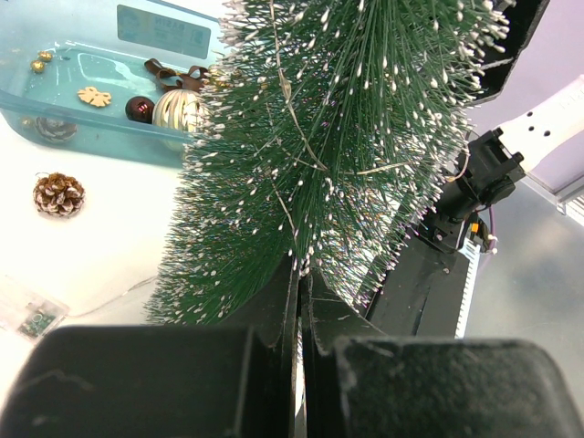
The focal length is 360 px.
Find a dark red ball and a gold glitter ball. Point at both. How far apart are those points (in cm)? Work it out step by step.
Dark red ball: at (139, 107), depth ≈ 43.6 cm
Gold glitter ball: at (37, 66), depth ≈ 43.7 cm
Offset in the image plane ≈ 13.7 cm
Depth offset = 43.7 − 43.6 = 0.1 cm
Distance = √(offset in the image plane² + depth offset²) = √(13.7² + 0.1²) = 13.7 cm
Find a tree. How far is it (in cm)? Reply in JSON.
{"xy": [338, 123], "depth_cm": 12.1}
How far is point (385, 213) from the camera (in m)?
0.14
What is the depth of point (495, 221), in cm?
65.7
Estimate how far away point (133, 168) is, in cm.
42.2
